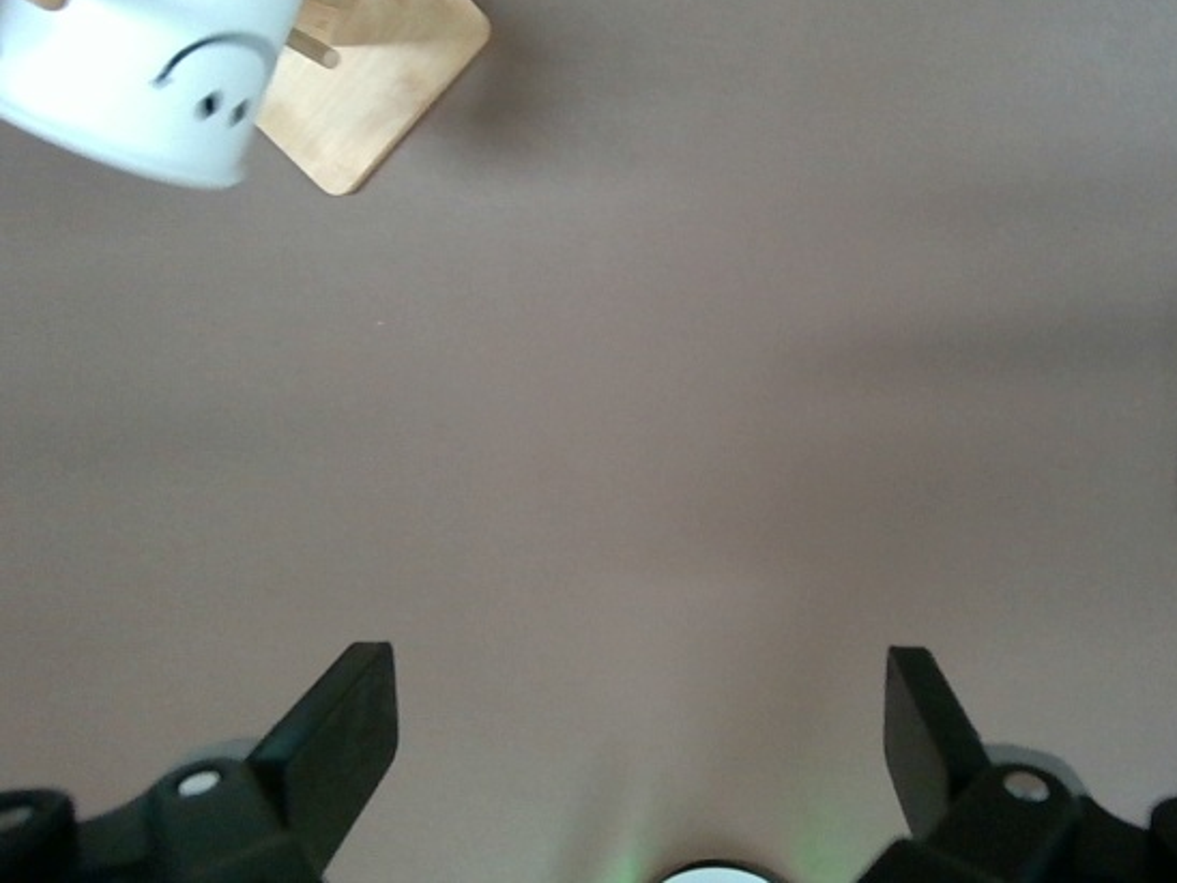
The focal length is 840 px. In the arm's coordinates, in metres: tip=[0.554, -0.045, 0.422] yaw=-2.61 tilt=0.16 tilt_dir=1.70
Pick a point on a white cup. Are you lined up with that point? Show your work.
White cup: at (144, 76)
Where the gripper would land: (717, 321)
Error right in the picture ≈ -0.184 m
Error up in the picture ≈ 0.136 m
Picture right, in the arm's axes = (cos(yaw), sin(yaw)) = (cos(-2.61), sin(-2.61)) = (-0.862, -0.507)
Picture up, in the arm's axes = (-sin(yaw), cos(yaw)) = (0.507, -0.862)
Move = error right · picture right + error up · picture up = -0.184 · (-0.862, -0.507) + 0.136 · (0.507, -0.862) = (0.228, -0.024) m
Goal = tip + move = (0.554, -0.045) + (0.228, -0.024) = (0.782, -0.069) m
Distance to move = √(0.228² + (-0.024)²) = 0.229 m
Lined up (within 0.02 m)? 0.229 ≥ 0.02, so no
